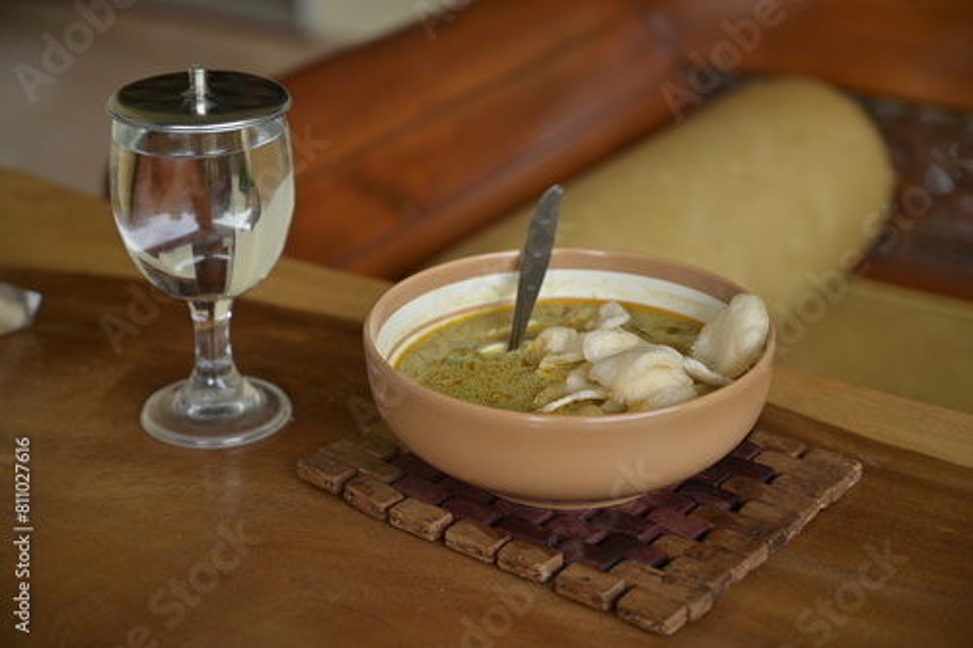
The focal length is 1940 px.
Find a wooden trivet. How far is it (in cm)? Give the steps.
Position in the image: (606, 541)
Edge pixels: (298, 471), (831, 503)
Apparent size = sqrt((831 - 298)^2 + (503 - 471)^2) = 534 px
Actual size: about 22.5 cm
Depth = focal length * actual size / apparent size = 1940 * 22.5 / 534 = 81.7 cm
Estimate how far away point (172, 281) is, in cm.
87.8
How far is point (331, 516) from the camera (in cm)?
83.4
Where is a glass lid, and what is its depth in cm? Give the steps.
Position in the image: (199, 102)
Edge pixels: (108, 106), (288, 98)
Apparent size = sqrt((288 - 108)^2 + (106 - 98)^2) = 180 px
Actual size: about 8.0 cm
Depth = focal length * actual size / apparent size = 1940 * 8.0 / 180 = 86.2 cm
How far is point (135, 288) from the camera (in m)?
1.050
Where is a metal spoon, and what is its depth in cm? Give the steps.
Position in the image: (534, 261)
Edge pixels: (512, 349), (555, 185)
Apparent size = sqrt((555 - 512)^2 + (349 - 185)^2) = 170 px
Actual size: about 7.8 cm
Depth = focal length * actual size / apparent size = 1940 * 7.8 / 170 = 89.0 cm
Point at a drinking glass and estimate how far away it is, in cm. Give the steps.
Position in the image: (207, 230)
Edge pixels: (195, 67), (218, 444)
Apparent size = sqrt((218 - 195)^2 + (444 - 67)^2) = 378 px
Actual size: about 16.9 cm
Depth = focal length * actual size / apparent size = 1940 * 16.9 / 378 = 86.7 cm
